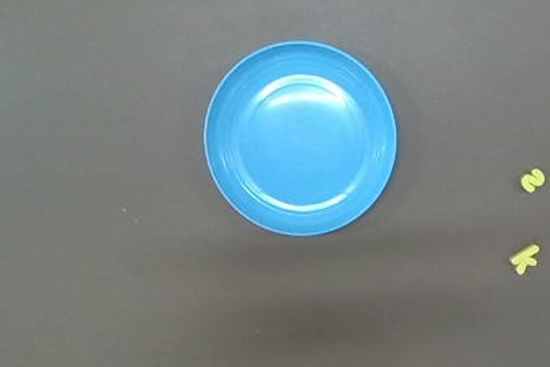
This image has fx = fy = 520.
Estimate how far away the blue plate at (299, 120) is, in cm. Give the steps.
True size ≈ 19.8 cm
Opposite edges: (299, 42), (299, 235)
Apparent size = 235 − 42 = 193 px
Depth = focal length × true size ÷ apparent size = 520 × 19.8 ÷ 193 = 53.3 cm
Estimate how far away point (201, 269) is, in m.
0.588
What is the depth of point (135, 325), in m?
0.601
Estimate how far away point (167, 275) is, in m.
0.589
